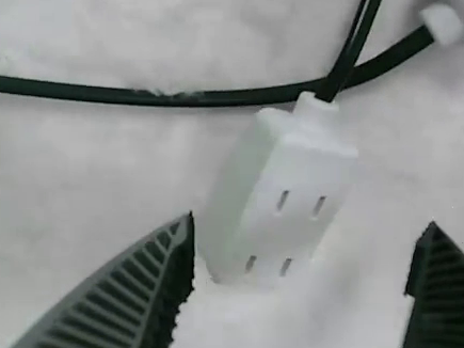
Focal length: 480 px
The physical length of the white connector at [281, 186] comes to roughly 2.2 inches.
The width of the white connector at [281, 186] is 1.4 inches.
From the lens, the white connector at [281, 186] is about 4.9 inches away.
